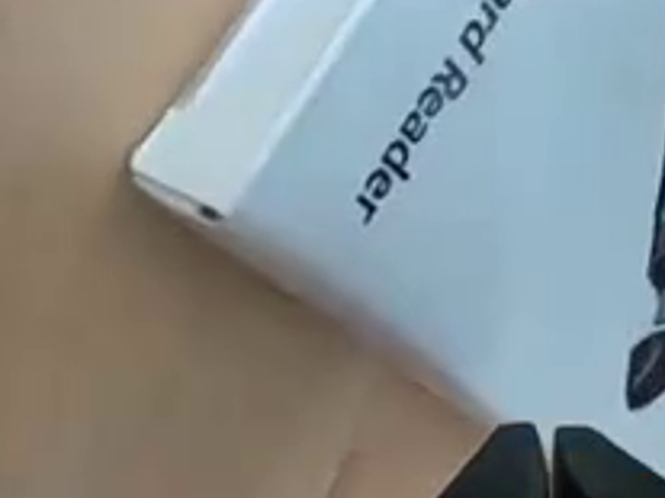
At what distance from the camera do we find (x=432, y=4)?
0.089 meters

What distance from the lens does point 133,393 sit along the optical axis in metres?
0.104

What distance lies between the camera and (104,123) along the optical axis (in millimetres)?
92

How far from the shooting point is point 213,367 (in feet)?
0.361

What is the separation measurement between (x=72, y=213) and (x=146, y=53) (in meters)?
0.015

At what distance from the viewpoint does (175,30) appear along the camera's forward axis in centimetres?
9.4

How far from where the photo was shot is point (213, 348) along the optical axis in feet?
0.357

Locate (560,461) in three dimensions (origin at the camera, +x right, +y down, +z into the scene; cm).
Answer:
(2.1, 1.9, 9.3)

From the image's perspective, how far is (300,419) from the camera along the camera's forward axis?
0.122 m

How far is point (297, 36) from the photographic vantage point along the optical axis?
0.292 ft

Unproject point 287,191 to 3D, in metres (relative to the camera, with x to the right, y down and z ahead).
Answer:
(-0.003, -0.005, 0.085)

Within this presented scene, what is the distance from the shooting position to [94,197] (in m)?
0.094

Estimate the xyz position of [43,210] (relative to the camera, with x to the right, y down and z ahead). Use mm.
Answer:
(-24, -3, 91)
